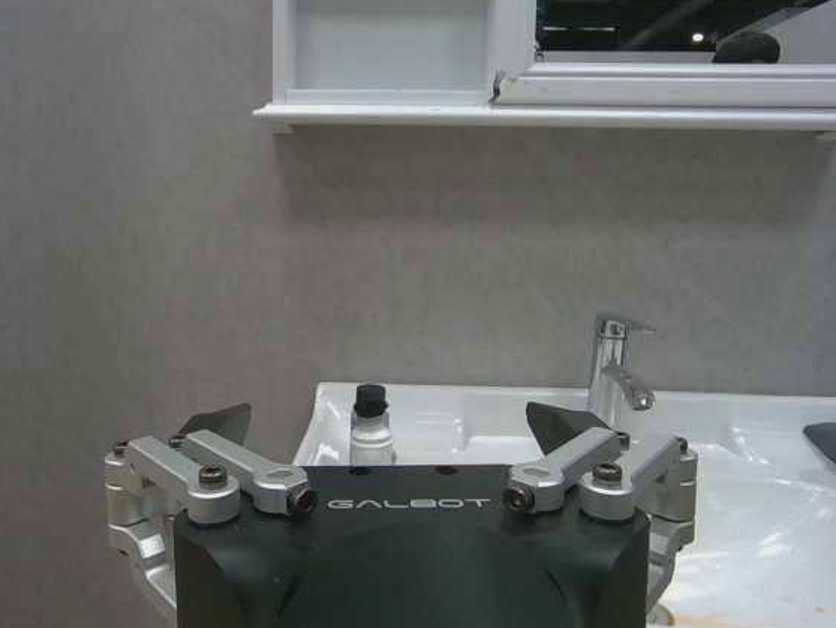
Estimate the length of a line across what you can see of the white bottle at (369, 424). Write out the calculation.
True size ≈ 3.4 cm
Edge pixels: (351, 424), (388, 424)
Size in pixels = 388 − 351 = 37 px
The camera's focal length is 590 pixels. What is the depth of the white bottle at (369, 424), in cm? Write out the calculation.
Depth = focal length × true size / size in pixels = 590 × 3.4 / 37 = 54.2 cm
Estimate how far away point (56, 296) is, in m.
0.89
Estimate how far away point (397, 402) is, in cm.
83.1
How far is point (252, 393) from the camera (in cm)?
88.4
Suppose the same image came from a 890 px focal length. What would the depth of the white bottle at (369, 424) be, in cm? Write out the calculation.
Depth = focal length × true size / size in pixels = 890 × 3.4 / 37 = 81.8 cm
